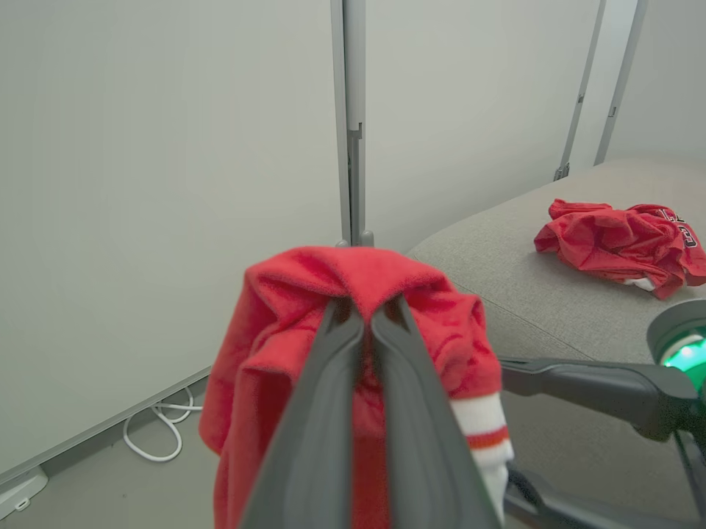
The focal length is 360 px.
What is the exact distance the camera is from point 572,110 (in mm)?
1286

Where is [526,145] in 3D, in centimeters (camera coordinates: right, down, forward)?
(60.5, -41.3, 119.2)

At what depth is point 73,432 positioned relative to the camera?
0.636 meters

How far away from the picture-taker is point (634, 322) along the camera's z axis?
15.53 inches

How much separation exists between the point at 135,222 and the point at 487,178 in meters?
0.983

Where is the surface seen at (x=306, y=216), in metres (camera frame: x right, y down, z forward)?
(-0.097, -0.102, 0.763)

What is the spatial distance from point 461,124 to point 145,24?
29.34 inches

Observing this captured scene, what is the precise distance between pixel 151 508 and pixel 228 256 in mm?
440

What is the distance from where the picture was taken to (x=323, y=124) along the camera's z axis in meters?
0.701

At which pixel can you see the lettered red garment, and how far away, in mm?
(622, 239), 419 mm

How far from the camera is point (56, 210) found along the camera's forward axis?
49.8cm

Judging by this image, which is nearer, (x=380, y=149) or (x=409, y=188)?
(x=380, y=149)

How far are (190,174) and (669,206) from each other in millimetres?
875

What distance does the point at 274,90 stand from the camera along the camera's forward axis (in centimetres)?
61.5

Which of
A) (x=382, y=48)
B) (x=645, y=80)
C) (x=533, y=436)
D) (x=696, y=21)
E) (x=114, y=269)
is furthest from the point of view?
(x=645, y=80)

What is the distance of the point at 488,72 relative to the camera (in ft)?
3.014

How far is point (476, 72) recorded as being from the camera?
2.926 feet

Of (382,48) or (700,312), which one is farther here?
(382,48)
